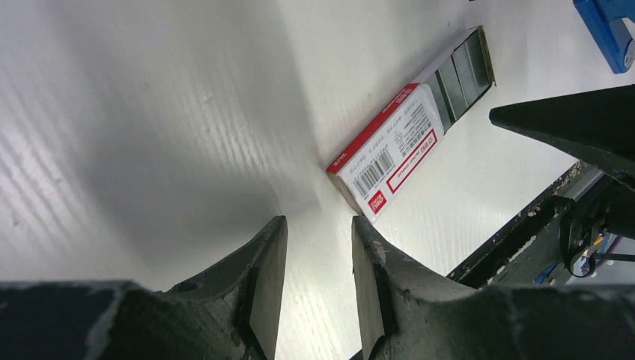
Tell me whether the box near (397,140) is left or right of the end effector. right
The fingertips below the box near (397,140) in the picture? yes
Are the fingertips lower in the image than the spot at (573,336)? no
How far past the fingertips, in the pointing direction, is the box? 0.042 metres
